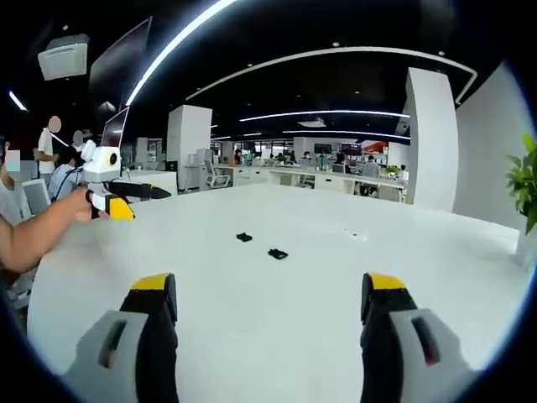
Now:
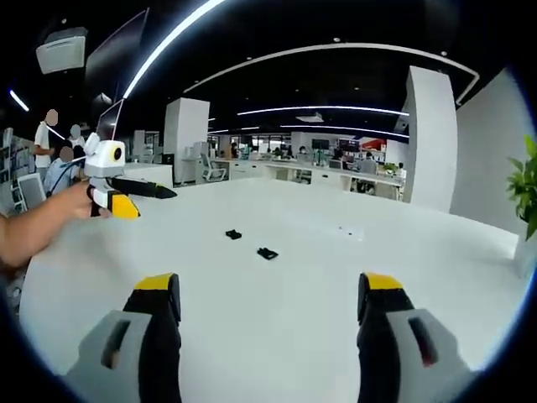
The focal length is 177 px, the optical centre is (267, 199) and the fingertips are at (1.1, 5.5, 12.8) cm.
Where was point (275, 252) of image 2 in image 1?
[285, 253]
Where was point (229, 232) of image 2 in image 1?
[240, 235]
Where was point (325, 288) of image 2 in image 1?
[332, 285]
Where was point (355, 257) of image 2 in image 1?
[359, 256]
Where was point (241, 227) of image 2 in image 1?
[251, 230]
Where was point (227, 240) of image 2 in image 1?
[238, 242]
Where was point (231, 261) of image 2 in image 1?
[240, 262]
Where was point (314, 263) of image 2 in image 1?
[321, 262]
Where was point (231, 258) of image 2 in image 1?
[240, 259]
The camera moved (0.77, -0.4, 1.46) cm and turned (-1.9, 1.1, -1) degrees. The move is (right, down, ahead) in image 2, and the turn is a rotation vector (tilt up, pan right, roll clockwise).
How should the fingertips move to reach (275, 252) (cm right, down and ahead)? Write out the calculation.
In image 1: (285, 253)
Lens distortion: small
With the camera's turn undone = (285, 253) rotated by (1.9, -1.1, 1) degrees = (281, 247)
Shift in x = 281 - 275 = 6 px, too small to triangulate
Depth by eye ≈ 27.0 cm
Right of the camera ≈ 1.2 cm
Down from the camera ≈ 8.4 cm
From the fingertips = (right, down, depth) - fingertips = (1.2, 8.4, 27.0) - (1.1, 5.5, 12.8) = (0.1, 2.9, 14.2) cm
Between the fingers? no
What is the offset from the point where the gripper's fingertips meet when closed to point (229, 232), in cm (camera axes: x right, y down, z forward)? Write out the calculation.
In image 1: (240, 235)
Lens distortion: small
With the camera's turn undone = (240, 235) rotated by (1.9, -1.1, 1) degrees = (236, 229)
Shift in x = 236 - 229 = 7 px, too small to triangulate
Depth by eye ≈ 33.5 cm
Right of the camera ≈ -7.5 cm
Down from the camera ≈ 6.3 cm
From the fingertips = (right, down, depth) - fingertips = (-7.5, 6.3, 33.5) - (1.1, 5.5, 12.8) = (-8.6, 0.8, 20.7) cm
Between the fingers? no
